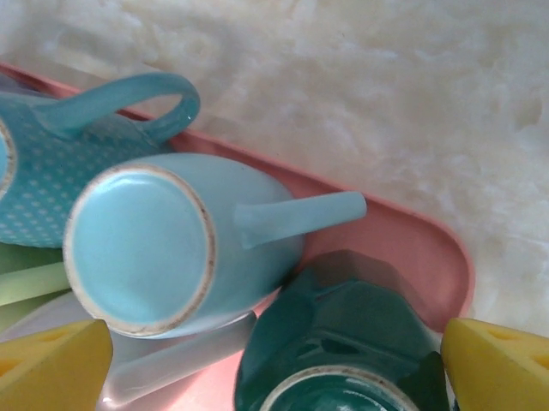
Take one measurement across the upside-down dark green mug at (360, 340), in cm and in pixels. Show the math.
Actual size: about 5.9 cm
Edge pixels: (250, 340), (431, 340)
Apparent size = 431 - 250 = 181 px
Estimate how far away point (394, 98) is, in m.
0.197
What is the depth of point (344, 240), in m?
0.196
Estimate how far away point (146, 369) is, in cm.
13.4
